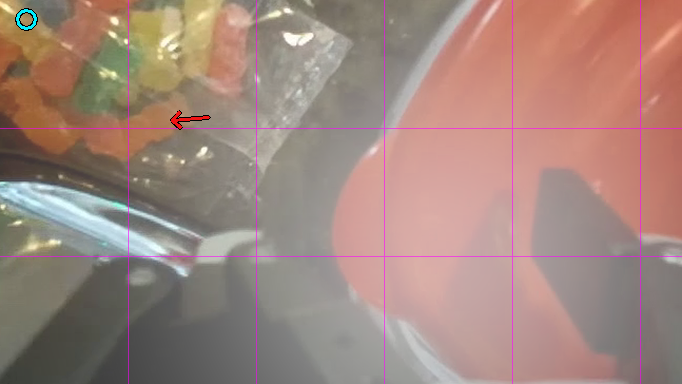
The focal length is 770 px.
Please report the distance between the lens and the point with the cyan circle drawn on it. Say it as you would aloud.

Twenty-one centimetres.

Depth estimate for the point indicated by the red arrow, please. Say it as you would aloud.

Twenty-four centimetres.

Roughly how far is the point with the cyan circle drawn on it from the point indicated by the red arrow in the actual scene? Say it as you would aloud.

Five centimetres.

